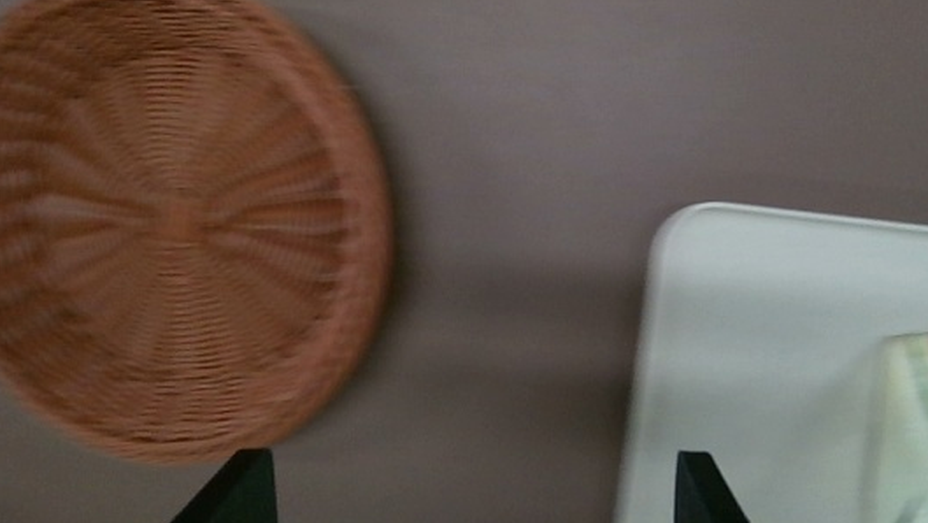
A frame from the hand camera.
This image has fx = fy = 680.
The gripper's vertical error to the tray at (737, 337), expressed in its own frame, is 50 millimetres down.
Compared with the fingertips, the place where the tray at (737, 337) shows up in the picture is higher.
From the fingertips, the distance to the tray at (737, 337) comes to 294 millimetres.
